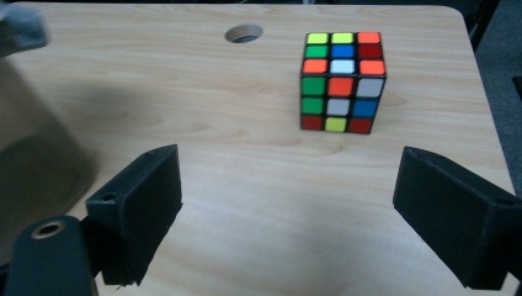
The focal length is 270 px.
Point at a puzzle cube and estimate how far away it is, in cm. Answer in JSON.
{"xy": [342, 70], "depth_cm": 17.7}
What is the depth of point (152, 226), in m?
0.075
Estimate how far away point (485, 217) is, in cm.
6.1
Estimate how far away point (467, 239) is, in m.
0.066
